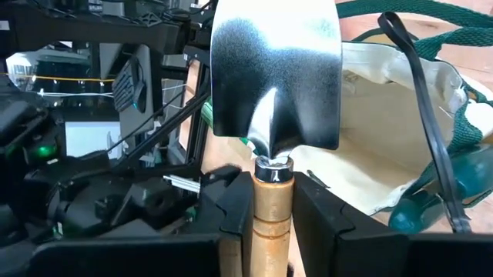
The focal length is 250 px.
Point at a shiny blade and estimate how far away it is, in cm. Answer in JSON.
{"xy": [276, 61], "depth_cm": 8.6}
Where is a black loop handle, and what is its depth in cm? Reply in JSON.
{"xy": [390, 24], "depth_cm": 14.5}
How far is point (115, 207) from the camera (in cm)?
15.0
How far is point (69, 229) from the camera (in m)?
0.16
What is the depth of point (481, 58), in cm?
23.1
